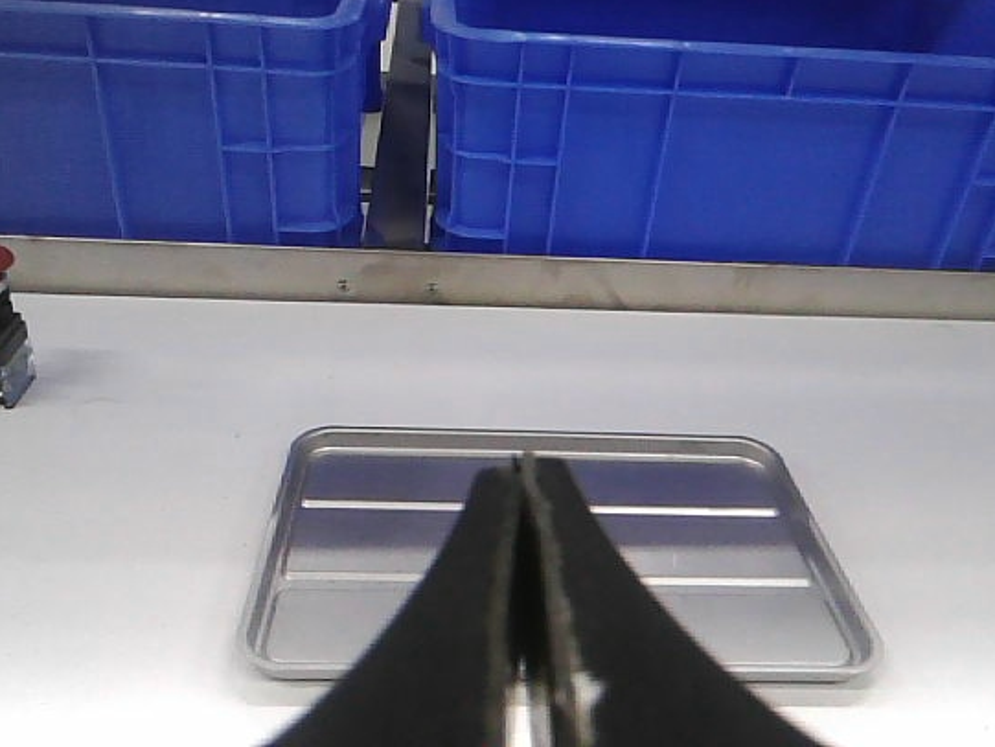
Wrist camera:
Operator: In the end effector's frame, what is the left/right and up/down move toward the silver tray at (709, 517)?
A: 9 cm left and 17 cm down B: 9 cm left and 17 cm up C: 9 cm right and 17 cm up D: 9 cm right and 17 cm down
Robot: D
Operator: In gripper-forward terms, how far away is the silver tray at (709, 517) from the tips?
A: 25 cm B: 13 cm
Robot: A
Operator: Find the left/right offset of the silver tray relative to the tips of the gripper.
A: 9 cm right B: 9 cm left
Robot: A
